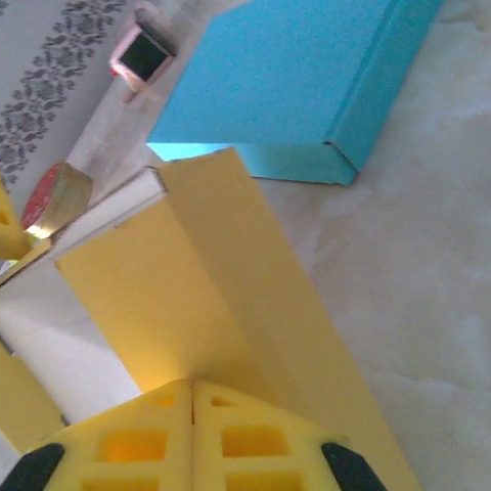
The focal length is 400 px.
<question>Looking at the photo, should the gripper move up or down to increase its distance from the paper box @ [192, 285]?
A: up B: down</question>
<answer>B</answer>
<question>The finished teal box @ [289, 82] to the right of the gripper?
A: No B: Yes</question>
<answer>B</answer>
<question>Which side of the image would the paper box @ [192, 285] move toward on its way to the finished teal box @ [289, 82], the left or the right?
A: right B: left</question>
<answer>A</answer>
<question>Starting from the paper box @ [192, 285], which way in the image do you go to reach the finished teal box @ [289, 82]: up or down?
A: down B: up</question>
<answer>B</answer>
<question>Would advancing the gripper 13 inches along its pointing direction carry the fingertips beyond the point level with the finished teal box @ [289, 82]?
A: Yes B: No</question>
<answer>A</answer>
